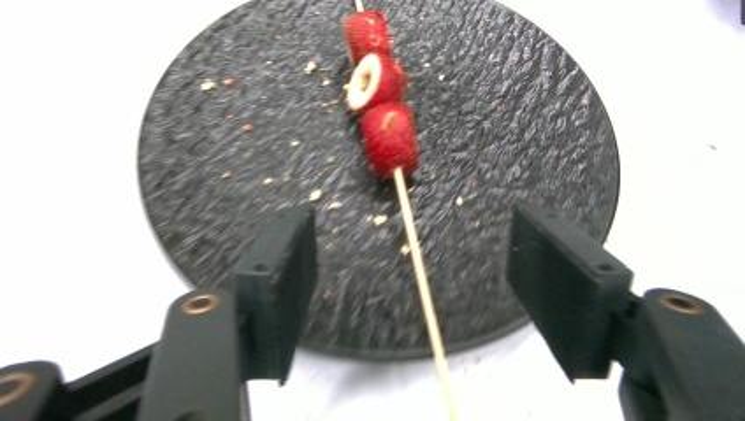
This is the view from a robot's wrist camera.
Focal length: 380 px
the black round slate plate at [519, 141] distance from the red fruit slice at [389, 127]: 6.6 centimeters
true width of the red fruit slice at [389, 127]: 2.1 centimeters
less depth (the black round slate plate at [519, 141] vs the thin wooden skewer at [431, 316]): The thin wooden skewer
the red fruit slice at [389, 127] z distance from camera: 15.5 centimeters
